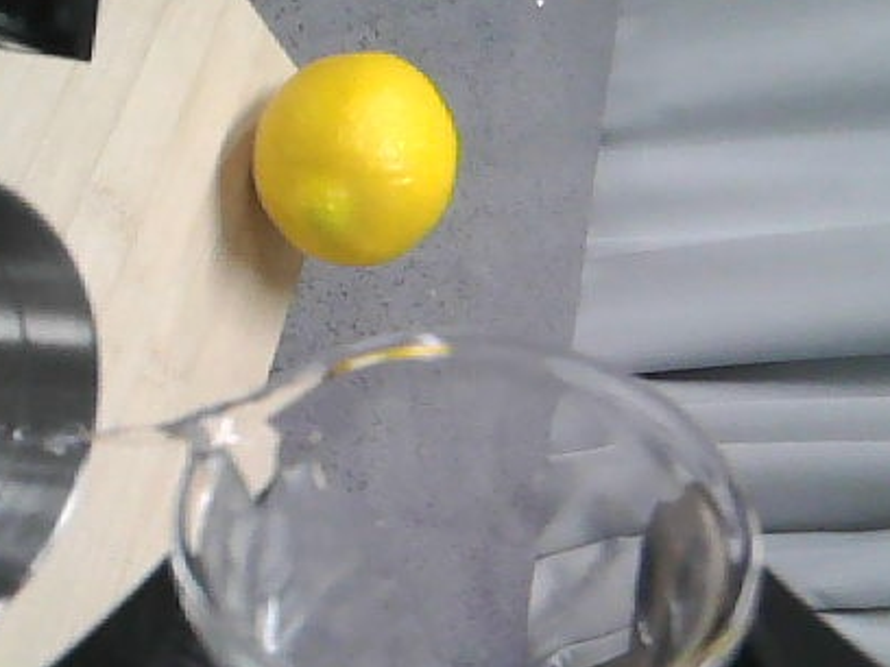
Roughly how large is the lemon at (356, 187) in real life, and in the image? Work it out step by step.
Actual size ≈ 6.7 cm
Edge pixels: (356, 53), (356, 264)
Size in pixels = 264 - 53 = 211 px
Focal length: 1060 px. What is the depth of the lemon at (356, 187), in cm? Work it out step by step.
Distance = focal length · actual size / size in pixels = 1060 · 6.7 / 211 = 33.7 cm
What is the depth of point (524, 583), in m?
0.118
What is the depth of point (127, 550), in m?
0.299
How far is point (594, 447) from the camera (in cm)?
11.1
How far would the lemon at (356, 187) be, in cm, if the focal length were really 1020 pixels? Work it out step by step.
Distance = focal length · actual size / size in pixels = 1020 · 6.7 / 211 = 32.4 cm
